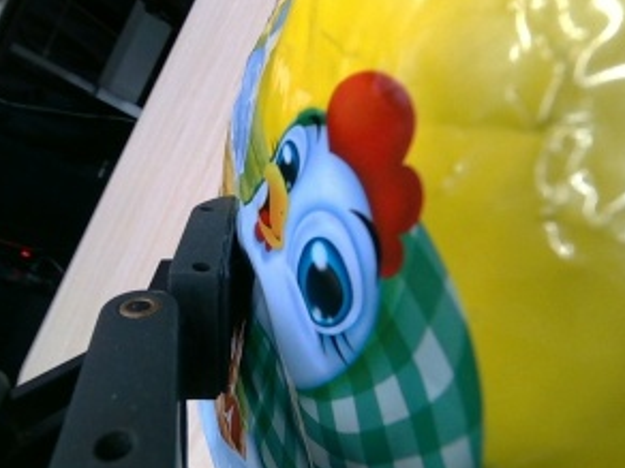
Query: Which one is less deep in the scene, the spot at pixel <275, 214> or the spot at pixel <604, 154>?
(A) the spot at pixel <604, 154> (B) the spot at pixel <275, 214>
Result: (A) the spot at pixel <604, 154>
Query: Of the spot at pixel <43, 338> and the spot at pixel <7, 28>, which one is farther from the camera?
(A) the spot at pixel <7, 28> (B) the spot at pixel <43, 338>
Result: (A) the spot at pixel <7, 28>
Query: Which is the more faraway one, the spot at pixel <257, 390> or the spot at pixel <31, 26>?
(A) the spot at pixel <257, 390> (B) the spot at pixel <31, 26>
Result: (B) the spot at pixel <31, 26>
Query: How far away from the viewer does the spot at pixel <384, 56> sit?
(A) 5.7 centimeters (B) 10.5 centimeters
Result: (A) 5.7 centimeters
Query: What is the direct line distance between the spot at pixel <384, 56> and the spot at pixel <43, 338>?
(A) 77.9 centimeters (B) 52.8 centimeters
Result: (B) 52.8 centimeters
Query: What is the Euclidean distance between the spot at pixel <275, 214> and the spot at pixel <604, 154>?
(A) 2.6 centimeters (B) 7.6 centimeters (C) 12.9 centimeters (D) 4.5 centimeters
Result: (D) 4.5 centimeters
